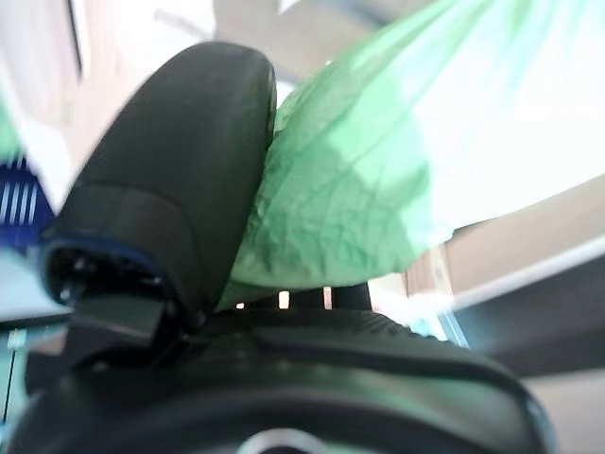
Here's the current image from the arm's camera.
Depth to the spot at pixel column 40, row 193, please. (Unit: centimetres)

It's about 56.2 centimetres away.

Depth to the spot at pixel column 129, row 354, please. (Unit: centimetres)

It's about 5.1 centimetres away.

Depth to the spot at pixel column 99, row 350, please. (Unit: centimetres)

It's about 5.1 centimetres away.

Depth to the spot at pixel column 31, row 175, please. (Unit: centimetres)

It's about 56.3 centimetres away.

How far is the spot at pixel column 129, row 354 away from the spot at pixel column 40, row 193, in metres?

It comes to 0.677 metres.

